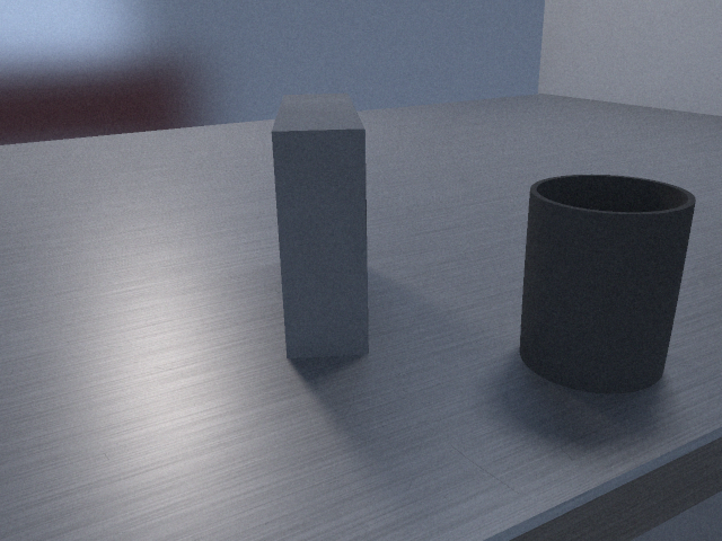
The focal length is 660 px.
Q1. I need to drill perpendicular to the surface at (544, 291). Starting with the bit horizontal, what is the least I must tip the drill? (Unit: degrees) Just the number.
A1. 1

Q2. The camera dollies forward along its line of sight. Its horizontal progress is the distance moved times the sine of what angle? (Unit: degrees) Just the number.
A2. 69

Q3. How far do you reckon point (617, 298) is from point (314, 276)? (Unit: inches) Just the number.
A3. 4

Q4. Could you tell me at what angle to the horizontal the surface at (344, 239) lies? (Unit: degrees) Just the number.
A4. 90

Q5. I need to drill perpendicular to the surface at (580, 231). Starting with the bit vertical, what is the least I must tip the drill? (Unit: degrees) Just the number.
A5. 90

